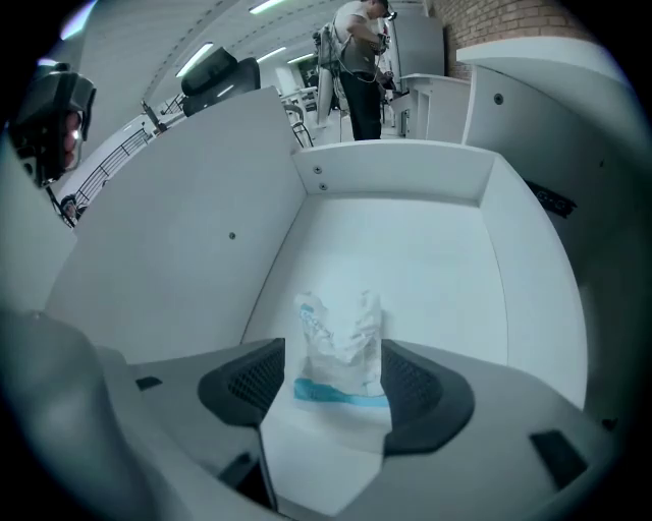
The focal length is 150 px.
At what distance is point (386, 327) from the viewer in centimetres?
13.6

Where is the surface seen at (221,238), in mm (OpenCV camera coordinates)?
(-104, -22, 130)

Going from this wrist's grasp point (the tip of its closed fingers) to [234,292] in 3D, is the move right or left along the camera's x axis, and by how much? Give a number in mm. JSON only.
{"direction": "left", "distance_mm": 96}

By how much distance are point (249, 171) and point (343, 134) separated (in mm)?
2492

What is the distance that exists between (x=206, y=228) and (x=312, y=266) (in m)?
0.123

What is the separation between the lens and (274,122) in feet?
0.516

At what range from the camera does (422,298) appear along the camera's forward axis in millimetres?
139

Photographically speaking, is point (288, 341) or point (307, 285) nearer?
point (288, 341)

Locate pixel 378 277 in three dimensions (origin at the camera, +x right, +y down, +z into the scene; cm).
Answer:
(5.4, 1.7, 16.2)

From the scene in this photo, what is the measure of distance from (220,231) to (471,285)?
0.853 feet

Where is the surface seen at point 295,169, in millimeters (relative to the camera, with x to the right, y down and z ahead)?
(-53, -150, 224)

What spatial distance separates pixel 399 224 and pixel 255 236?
0.598 feet

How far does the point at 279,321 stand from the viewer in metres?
0.166

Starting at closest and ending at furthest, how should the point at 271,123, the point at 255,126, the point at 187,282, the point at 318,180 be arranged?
the point at 187,282, the point at 255,126, the point at 271,123, the point at 318,180

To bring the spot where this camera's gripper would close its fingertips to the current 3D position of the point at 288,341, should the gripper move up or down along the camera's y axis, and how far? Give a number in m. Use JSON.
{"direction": "down", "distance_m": 0.033}

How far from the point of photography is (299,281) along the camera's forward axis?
7.32 inches

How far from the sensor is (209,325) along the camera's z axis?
12.2 centimetres

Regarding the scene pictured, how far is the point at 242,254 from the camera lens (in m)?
0.157

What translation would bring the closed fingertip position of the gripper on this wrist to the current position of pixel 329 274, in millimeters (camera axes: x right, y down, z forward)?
(8, -38, 73)

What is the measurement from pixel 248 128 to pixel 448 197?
277 millimetres

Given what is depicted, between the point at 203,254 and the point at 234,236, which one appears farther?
the point at 234,236

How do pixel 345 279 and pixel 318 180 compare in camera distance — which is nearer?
pixel 345 279

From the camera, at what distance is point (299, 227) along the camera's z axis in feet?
0.764

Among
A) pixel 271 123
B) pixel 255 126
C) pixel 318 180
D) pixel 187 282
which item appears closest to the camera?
pixel 187 282

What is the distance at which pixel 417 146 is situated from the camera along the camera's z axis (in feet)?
0.487

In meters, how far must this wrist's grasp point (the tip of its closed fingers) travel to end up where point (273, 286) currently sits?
0.108

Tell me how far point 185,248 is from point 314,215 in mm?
180
